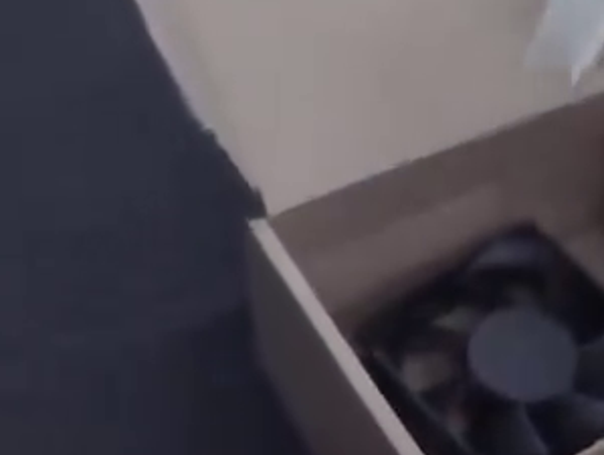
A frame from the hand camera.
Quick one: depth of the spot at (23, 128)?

52.7 centimetres

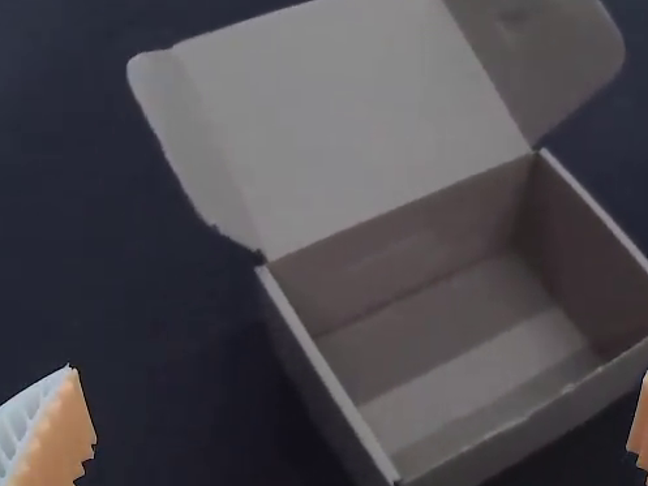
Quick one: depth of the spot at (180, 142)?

29.0 centimetres

